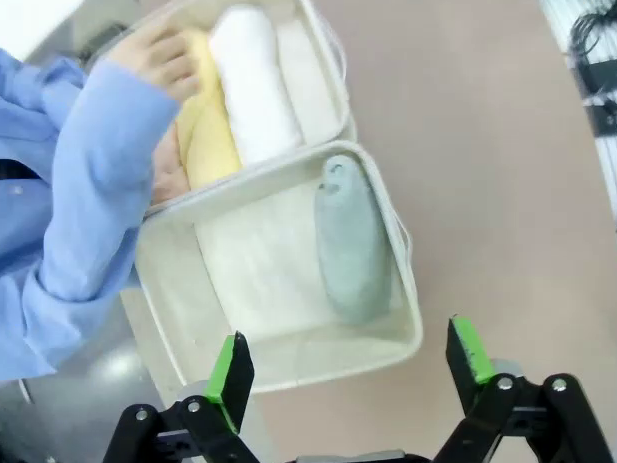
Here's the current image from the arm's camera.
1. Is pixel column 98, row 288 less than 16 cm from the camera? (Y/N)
N
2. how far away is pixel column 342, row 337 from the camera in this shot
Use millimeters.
423 mm
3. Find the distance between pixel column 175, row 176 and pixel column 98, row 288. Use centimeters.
17.7 cm
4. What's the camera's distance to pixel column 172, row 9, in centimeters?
33.9 cm
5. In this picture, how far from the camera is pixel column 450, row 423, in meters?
0.464 m
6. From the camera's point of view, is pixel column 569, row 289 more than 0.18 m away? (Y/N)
Y
